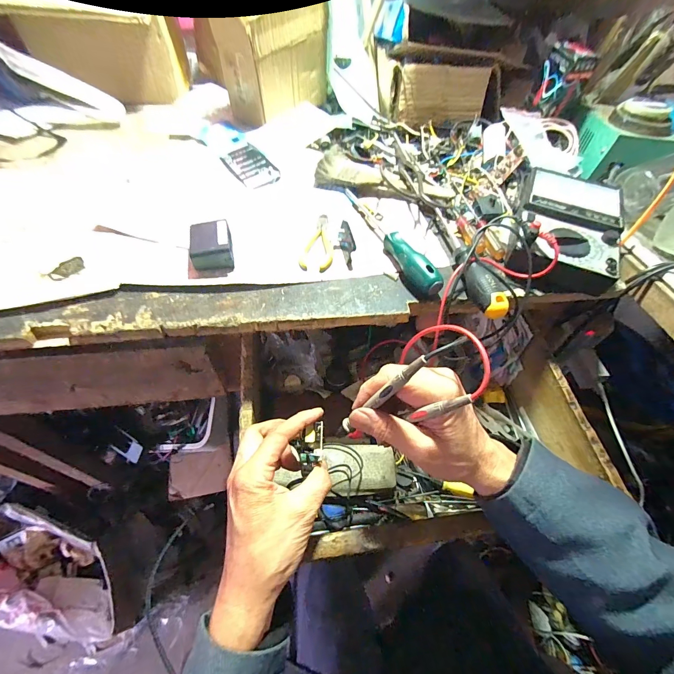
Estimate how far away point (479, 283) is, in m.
0.345
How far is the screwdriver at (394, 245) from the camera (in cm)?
40.3
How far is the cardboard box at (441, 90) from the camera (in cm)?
52.5
